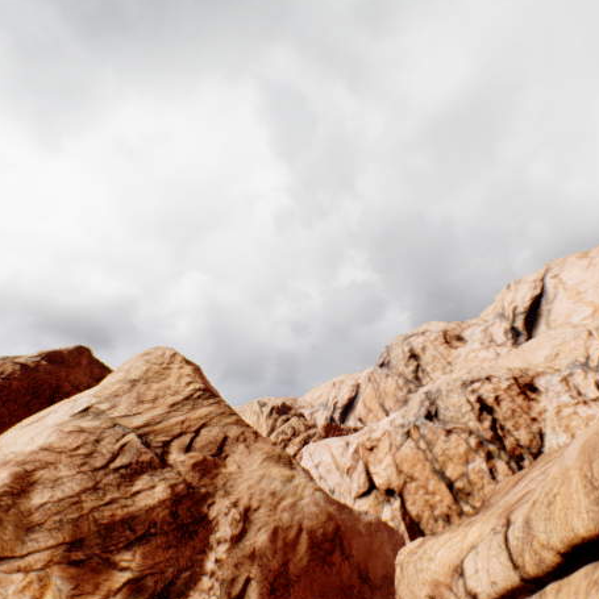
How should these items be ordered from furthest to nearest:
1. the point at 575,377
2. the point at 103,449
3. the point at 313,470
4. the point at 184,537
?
the point at 313,470, the point at 575,377, the point at 103,449, the point at 184,537

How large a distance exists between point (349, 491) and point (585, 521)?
1826 inches

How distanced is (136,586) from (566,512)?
19.9 m

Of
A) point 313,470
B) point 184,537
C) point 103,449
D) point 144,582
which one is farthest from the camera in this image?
point 313,470

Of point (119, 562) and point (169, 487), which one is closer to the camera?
point (119, 562)

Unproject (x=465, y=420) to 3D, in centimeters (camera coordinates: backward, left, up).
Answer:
(-4198, -1679, -1235)

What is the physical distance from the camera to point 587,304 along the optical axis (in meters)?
67.9

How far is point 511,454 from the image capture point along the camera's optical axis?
39.3 m

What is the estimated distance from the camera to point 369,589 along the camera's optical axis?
22.5 metres

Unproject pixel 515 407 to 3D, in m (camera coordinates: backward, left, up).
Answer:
(-41.73, -21.79, -10.99)

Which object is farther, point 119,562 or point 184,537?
point 184,537

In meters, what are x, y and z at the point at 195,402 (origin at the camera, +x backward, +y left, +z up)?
(-32.02, 7.81, -7.84)

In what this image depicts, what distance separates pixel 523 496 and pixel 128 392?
27.3 metres

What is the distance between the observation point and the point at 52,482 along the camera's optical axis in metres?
23.0

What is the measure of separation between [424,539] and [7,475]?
21375 mm

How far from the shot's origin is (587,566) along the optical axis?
399 inches

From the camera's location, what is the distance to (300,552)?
22.4 meters

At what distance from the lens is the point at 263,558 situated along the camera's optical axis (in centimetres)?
2204

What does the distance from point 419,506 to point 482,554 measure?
32479 millimetres

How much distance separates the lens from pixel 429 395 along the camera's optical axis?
46338 millimetres

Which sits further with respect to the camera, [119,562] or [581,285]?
[581,285]

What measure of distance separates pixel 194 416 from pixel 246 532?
9.93 m

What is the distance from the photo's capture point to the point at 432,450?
42.6 metres
